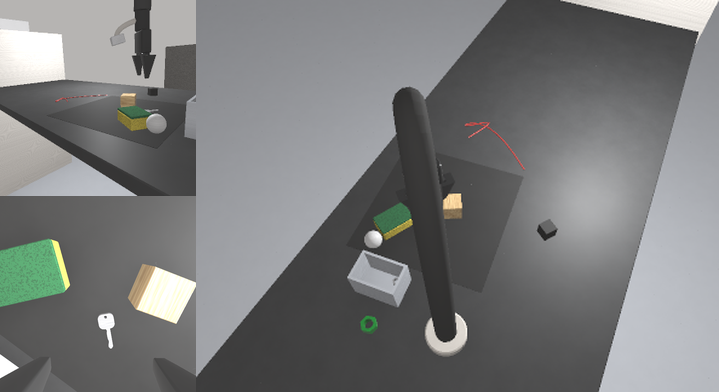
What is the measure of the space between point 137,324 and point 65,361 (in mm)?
114

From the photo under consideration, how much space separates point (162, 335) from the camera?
22.4cm

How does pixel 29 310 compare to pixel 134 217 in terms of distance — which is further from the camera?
pixel 29 310

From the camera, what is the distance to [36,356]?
231 millimetres

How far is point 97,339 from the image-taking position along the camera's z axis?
8.86 inches

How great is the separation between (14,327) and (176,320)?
202 millimetres

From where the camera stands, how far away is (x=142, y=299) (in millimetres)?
163

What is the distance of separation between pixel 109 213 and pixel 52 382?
245 mm

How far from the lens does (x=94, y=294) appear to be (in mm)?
210

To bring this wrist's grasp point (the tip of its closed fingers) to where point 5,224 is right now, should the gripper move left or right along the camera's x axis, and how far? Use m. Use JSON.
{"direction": "left", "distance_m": 0.110}

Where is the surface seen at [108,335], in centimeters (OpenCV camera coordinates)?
(1.4, 5.6, 22.0)

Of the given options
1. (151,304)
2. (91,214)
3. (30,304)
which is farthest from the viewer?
(30,304)

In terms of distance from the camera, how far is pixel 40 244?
16.1 centimetres

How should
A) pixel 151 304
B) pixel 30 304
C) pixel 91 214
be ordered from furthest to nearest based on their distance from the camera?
1. pixel 30 304
2. pixel 91 214
3. pixel 151 304

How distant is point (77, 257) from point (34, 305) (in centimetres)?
8.5

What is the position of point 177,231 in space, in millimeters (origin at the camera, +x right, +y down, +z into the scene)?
(94, -74, 192)

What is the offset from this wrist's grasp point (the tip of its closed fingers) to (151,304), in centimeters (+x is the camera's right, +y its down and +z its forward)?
(5.2, -3.4, 5.9)

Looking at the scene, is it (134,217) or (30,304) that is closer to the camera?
(134,217)

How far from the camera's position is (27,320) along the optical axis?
218 millimetres

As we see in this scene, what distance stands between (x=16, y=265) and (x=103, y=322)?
12.2 centimetres

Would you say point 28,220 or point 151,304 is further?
point 28,220

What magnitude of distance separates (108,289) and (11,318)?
0.134 metres

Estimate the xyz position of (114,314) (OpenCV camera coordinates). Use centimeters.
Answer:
(2.2, 2.7, 21.6)

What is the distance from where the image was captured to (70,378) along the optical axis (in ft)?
0.786

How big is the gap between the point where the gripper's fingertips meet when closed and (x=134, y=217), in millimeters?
162

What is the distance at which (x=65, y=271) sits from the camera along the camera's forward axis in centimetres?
19.4
